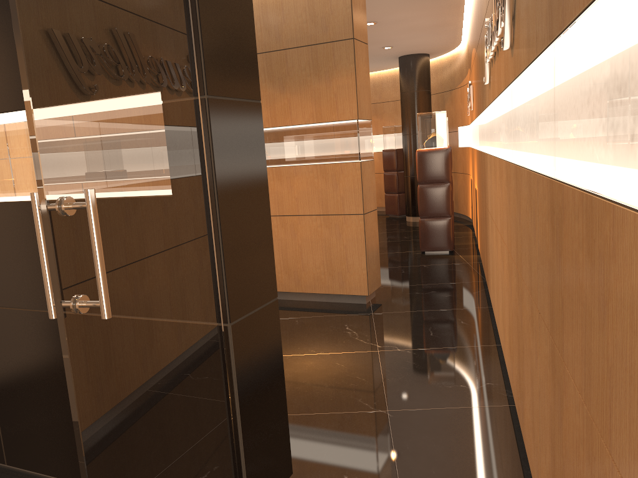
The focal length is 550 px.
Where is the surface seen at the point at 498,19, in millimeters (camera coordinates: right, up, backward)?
(958, 1174, -2954)

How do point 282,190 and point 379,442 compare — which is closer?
point 379,442

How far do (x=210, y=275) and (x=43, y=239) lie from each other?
2.60ft

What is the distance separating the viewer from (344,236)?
18.3 ft

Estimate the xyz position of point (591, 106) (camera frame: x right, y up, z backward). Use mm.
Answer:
(594, 290, -1204)

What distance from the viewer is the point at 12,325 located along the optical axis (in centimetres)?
271

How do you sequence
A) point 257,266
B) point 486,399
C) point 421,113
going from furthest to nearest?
point 421,113, point 486,399, point 257,266

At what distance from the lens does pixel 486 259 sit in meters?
5.58

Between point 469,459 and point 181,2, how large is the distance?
245 centimetres

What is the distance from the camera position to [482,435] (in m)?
2.99

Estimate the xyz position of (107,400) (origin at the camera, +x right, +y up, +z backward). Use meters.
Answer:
(-0.56, -0.43, -1.45)

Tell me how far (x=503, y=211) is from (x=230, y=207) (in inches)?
78.8

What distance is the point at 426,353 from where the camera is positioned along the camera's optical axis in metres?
4.21

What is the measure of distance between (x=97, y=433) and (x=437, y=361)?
3030mm

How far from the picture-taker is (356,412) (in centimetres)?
336

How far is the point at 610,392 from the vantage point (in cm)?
111

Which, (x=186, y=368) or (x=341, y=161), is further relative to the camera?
(x=341, y=161)

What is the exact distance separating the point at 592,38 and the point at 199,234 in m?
1.37

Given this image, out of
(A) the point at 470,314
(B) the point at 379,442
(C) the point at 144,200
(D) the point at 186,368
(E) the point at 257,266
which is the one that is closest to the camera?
(C) the point at 144,200

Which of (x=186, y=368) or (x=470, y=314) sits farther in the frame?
(x=470, y=314)

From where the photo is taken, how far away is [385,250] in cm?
847

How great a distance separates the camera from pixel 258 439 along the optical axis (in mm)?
2372

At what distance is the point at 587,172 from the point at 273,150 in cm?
466
